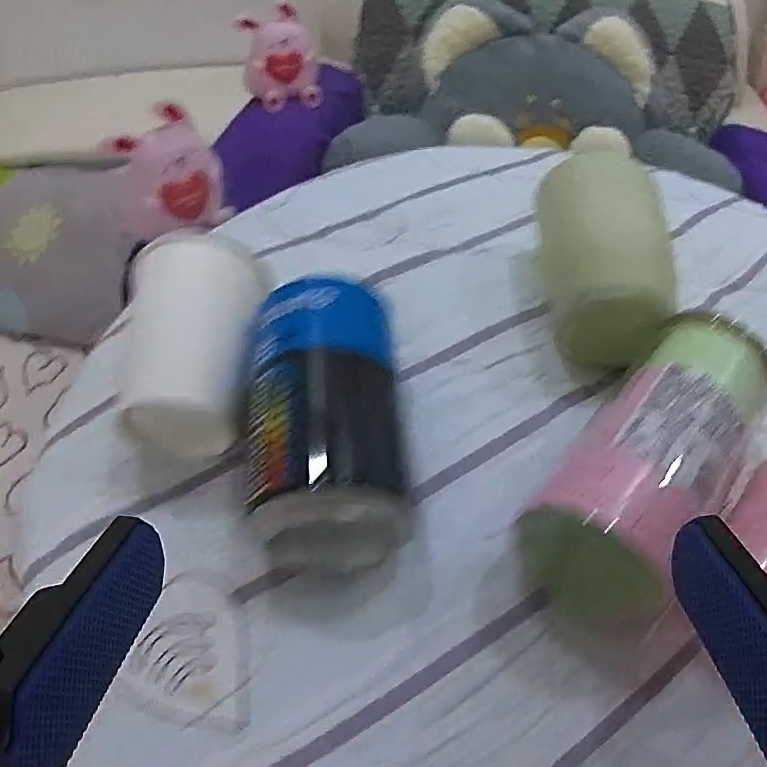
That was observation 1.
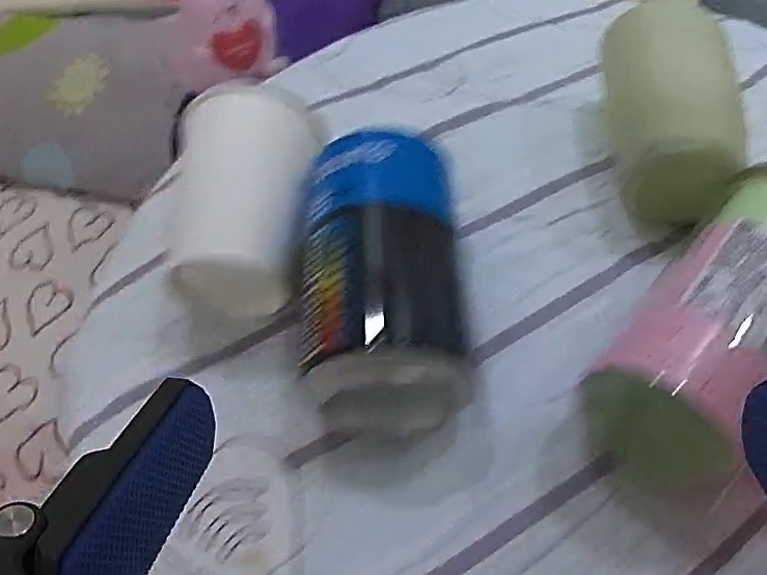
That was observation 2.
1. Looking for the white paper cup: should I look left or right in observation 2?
left
